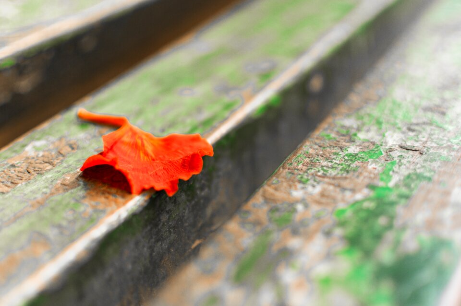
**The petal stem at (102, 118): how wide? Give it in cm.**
0.4 centimetres

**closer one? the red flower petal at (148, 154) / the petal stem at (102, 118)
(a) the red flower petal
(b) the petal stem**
a

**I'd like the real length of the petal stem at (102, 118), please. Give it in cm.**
2.0 centimetres

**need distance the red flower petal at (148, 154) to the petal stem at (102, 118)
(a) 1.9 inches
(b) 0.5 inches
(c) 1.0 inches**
a

